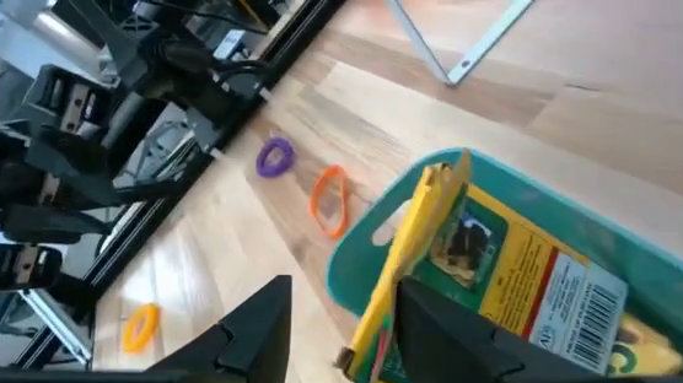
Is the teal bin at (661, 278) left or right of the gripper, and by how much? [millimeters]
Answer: right: 107 mm
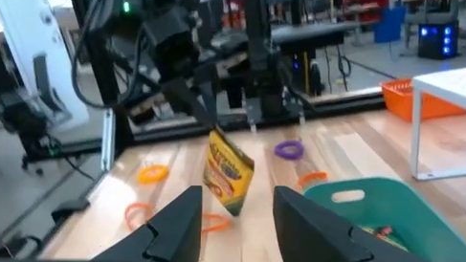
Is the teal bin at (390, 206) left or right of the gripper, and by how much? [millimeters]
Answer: right: 175 mm
